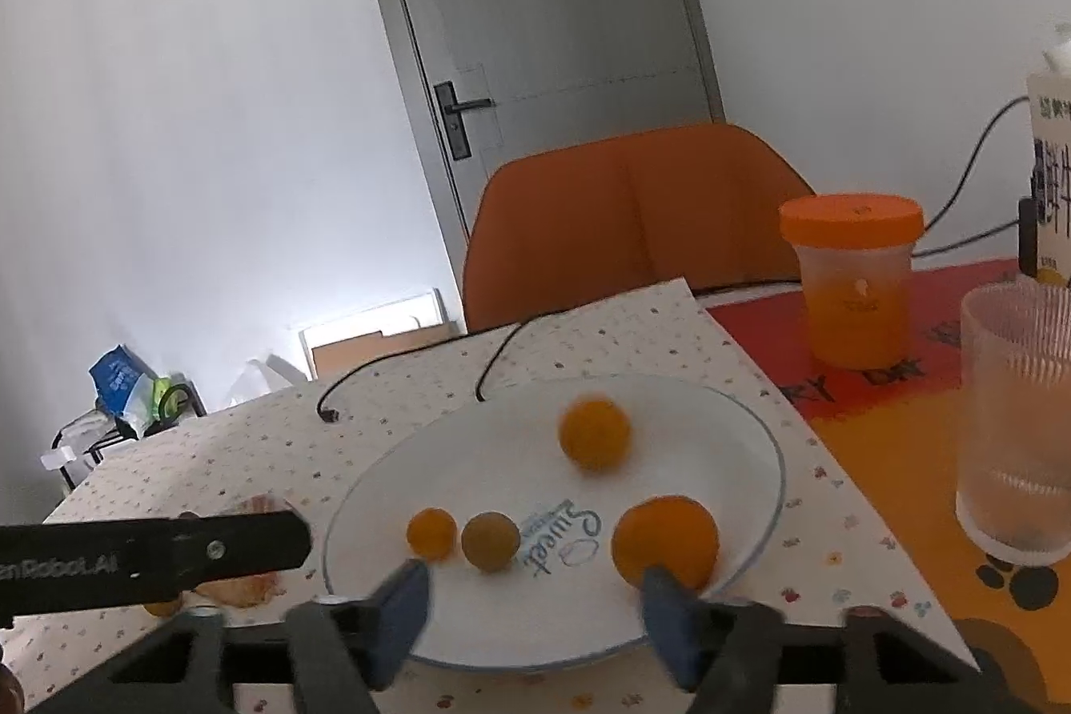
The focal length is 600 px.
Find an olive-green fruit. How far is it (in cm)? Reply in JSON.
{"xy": [489, 541], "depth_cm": 26.0}
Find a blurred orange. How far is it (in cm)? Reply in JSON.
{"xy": [595, 434], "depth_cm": 30.2}
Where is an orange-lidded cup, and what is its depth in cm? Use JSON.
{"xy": [852, 270], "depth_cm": 32.6}
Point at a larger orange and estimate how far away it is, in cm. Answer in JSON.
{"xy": [664, 541], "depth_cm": 21.3}
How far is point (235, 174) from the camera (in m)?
1.551
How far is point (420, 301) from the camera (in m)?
1.749
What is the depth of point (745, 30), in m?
1.165
